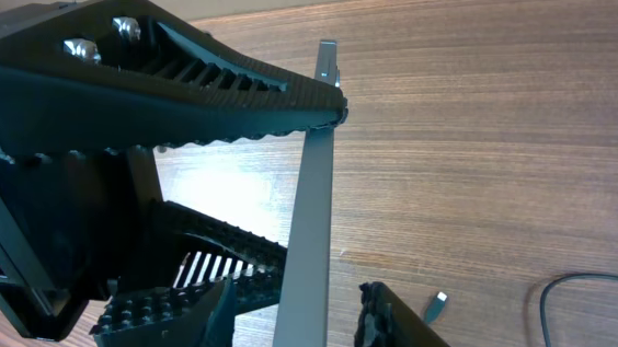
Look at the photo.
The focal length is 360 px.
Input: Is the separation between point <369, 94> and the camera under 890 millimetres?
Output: yes
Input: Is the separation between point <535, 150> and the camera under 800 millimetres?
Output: yes
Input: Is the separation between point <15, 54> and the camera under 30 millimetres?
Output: no
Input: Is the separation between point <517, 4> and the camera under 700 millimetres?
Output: yes
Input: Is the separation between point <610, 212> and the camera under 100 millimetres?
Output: no
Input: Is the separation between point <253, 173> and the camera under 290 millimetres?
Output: no
